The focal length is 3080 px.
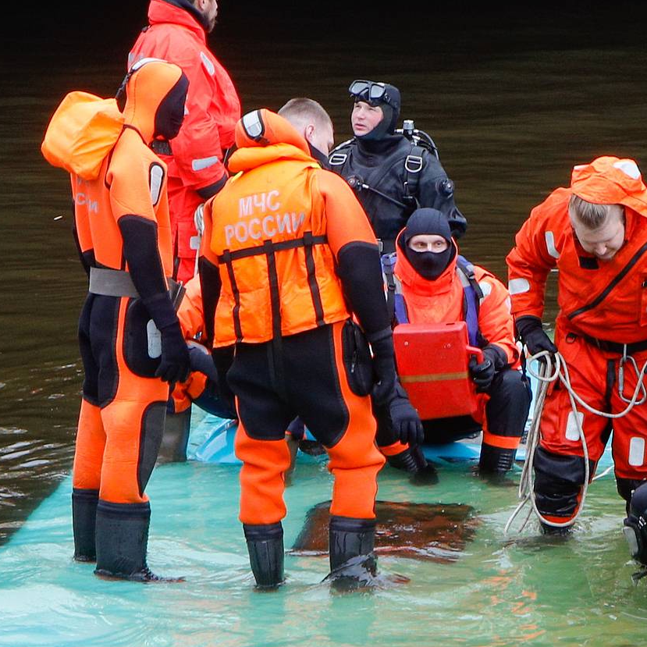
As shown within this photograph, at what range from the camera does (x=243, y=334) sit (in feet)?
33.2

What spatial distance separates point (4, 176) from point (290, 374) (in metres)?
17.1

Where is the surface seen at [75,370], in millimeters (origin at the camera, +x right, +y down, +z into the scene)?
(-1361, 257, 16887)

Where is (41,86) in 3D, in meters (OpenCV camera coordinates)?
(-3.28, -2.76, 35.87)

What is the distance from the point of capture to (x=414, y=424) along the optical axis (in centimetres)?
1141

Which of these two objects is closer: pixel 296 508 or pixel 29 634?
pixel 29 634

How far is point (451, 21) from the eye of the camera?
44.7m

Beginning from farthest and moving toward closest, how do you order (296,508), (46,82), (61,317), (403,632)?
(46,82) → (61,317) → (296,508) → (403,632)

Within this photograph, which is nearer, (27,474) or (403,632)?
(403,632)

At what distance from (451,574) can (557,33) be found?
3054cm

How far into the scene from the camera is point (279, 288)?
1001 centimetres

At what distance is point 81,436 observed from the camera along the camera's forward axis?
1112 centimetres

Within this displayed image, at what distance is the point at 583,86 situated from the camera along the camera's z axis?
33871 millimetres

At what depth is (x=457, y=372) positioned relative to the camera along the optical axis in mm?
13056

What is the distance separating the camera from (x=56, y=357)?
680 inches

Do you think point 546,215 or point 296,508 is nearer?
point 546,215

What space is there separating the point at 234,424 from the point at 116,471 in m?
3.73

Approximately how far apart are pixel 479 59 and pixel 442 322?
81.3 ft

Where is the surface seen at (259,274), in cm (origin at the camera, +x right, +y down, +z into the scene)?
(-21, -16, 1002)

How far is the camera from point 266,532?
10561 millimetres

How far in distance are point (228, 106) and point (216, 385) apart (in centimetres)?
221

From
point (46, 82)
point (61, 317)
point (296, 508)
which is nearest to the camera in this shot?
point (296, 508)

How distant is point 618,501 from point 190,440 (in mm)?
2634
